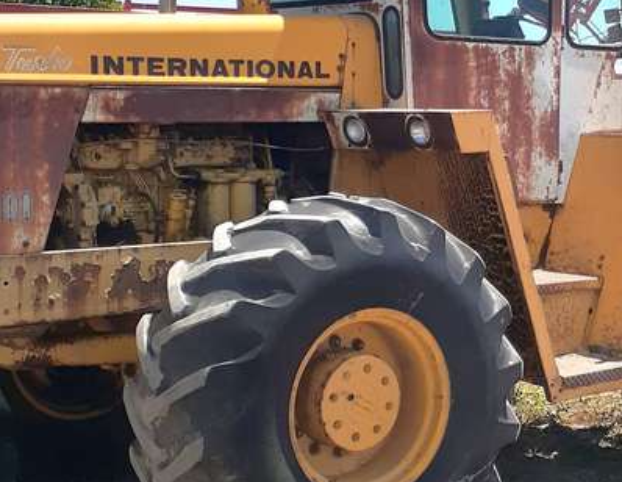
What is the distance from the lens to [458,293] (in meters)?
4.97

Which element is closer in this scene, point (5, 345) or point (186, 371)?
point (186, 371)

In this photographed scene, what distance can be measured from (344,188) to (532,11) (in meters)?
1.30

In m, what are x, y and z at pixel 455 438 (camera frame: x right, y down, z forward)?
(0.54, 0.74, 4.99)

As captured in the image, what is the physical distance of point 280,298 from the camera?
15.0 ft

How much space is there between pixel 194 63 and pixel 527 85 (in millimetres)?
1736

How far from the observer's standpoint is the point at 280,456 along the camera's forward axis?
4609 millimetres

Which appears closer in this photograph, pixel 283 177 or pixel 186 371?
pixel 186 371

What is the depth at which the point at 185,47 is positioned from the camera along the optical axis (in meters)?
5.31

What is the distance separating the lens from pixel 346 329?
16.2 ft

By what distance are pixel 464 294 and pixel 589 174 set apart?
170 centimetres

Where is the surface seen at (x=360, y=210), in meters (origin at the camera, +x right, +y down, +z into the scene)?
(0.18, -0.11, 4.90)

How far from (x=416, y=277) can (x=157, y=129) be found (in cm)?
129

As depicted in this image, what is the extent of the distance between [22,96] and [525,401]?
419cm

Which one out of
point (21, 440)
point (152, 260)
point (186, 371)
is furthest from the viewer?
point (21, 440)

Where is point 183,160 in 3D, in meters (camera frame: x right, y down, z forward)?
(-0.53, -0.33, 5.50)

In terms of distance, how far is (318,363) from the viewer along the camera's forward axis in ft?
15.9

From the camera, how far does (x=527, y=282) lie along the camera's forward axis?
5.62 metres

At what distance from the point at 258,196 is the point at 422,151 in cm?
73

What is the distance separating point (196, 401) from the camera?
4438mm

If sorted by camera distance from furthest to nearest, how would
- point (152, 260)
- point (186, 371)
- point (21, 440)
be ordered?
1. point (21, 440)
2. point (152, 260)
3. point (186, 371)

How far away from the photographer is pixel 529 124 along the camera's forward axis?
6274 millimetres

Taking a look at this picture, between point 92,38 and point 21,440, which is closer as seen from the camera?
point 92,38
